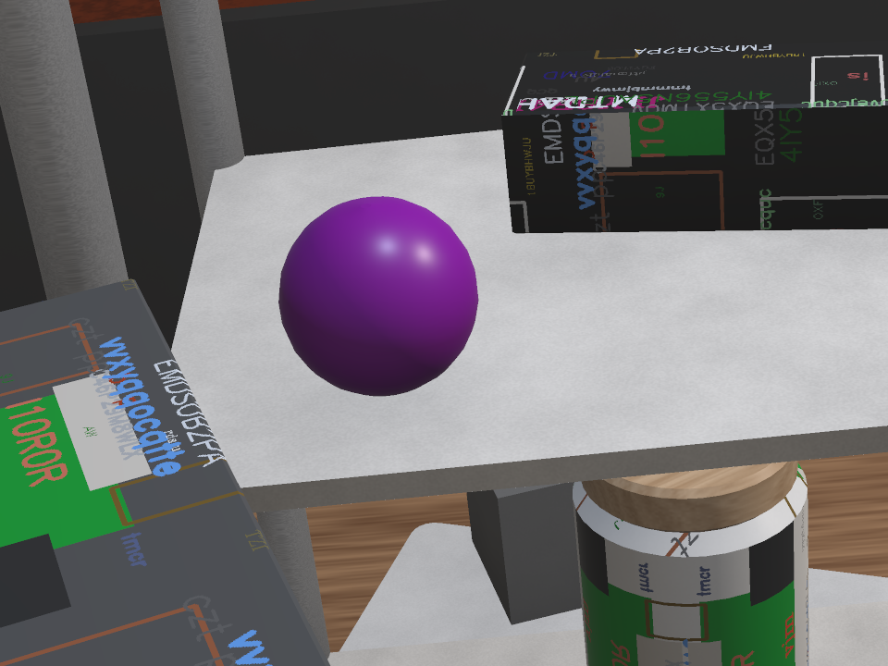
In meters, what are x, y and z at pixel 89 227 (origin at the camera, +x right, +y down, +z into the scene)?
(-0.071, -0.021, 0.357)

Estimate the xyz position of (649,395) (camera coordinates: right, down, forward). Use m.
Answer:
(0.048, 0.014, 0.412)

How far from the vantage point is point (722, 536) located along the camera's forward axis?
0.506 meters

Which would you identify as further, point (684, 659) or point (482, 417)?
point (684, 659)

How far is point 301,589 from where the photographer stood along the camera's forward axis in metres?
0.635

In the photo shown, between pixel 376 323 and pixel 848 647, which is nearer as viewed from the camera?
pixel 376 323

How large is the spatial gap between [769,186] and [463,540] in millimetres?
286

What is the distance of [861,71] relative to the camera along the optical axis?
47.5cm

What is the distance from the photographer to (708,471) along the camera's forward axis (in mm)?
506

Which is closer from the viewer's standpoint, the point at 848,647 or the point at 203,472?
the point at 203,472

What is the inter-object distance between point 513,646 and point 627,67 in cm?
24.5

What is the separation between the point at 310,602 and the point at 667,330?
0.808ft

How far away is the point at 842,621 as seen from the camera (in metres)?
0.644

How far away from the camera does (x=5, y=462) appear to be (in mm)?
291

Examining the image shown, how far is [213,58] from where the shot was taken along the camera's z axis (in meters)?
0.540

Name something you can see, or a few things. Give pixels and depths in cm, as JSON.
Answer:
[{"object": "ball", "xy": [378, 296], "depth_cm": 39.6}]

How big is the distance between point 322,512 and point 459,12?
26.9 cm

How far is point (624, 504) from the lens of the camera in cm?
50.8
